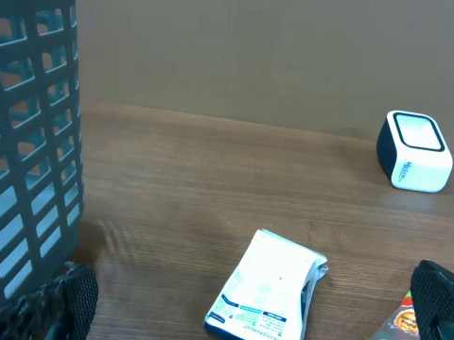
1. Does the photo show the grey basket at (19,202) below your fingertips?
no
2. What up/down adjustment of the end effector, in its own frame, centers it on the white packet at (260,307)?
14 cm down
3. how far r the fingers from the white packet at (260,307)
18 cm
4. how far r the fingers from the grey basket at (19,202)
18 cm
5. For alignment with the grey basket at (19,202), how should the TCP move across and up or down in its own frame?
15 cm left, 3 cm down
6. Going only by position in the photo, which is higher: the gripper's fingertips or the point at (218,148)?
the point at (218,148)
